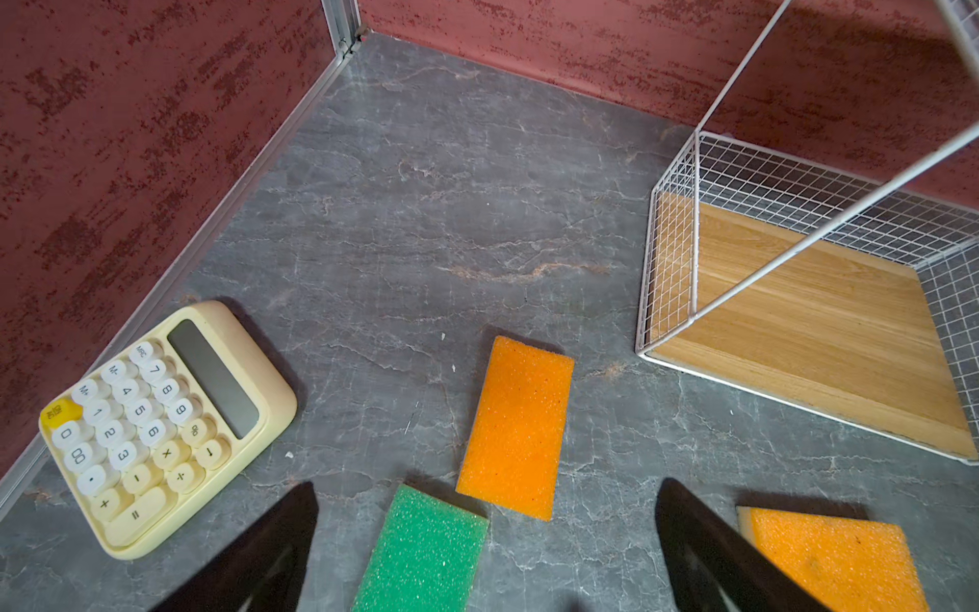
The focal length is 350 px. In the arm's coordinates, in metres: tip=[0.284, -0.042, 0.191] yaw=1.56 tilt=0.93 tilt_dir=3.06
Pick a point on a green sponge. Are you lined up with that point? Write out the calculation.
Green sponge: pixel (419, 575)
Spot straight below the gripper: (460, 493)
Error right in the image: about -0.026 m
Error up in the image: about -0.043 m
Image right, in the arm's axes = (cos(yaw), sin(yaw)) = (cos(1.56), sin(1.56)) = (0.011, 1.000)
Image up, in the arm's axes = (-sin(yaw), cos(yaw)) = (-1.000, 0.011)
Move = error right * image right + error up * image up = -0.026 * (0.011, 1.000) + (-0.043) * (-1.000, 0.011) = (0.043, -0.026) m
Goal = tip + move = (0.284, -0.042) + (0.043, -0.026) = (0.327, -0.068) m
Length of the move = sqrt(0.043^2 + (-0.026)^2) = 0.050 m
Lined up (within 0.02 m)? 0.050 >= 0.02, so no
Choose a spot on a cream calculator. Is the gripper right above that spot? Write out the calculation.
Cream calculator: pixel (158, 428)
Spot straight below the gripper: (460, 493)
Error right in the image: about -0.207 m
Error up in the image: about 0.040 m
Image right, in the arm's axes = (cos(yaw), sin(yaw)) = (cos(1.56), sin(1.56)) = (0.011, 1.000)
Image up, in the arm's axes = (-sin(yaw), cos(yaw)) = (-1.000, 0.011)
Move = error right * image right + error up * image up = -0.207 * (0.011, 1.000) + 0.040 * (-1.000, 0.011) = (-0.042, -0.207) m
Goal = tip + move = (0.284, -0.042) + (-0.042, -0.207) = (0.242, -0.249) m
Length of the move = sqrt((-0.042)^2 + (-0.207)^2) = 0.211 m
Lined up (within 0.02 m)? 0.211 >= 0.02, so no
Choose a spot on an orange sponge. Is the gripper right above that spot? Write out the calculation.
Orange sponge: pixel (508, 475)
Spot straight below the gripper: (460, 493)
Error right in the image: about 0.035 m
Error up in the image: about 0.011 m
Image right, in the arm's axes = (cos(yaw), sin(yaw)) = (cos(1.56), sin(1.56)) = (0.011, 1.000)
Image up, in the arm's axes = (-sin(yaw), cos(yaw)) = (-1.000, 0.011)
Move = error right * image right + error up * image up = 0.035 * (0.011, 1.000) + 0.011 * (-1.000, 0.011) = (-0.011, 0.035) m
Goal = tip + move = (0.284, -0.042) + (-0.011, 0.035) = (0.273, -0.007) m
Length of the move = sqrt((-0.011)^2 + 0.035^2) = 0.037 m
Lined up (within 0.02 m)? 0.037 >= 0.02, so no
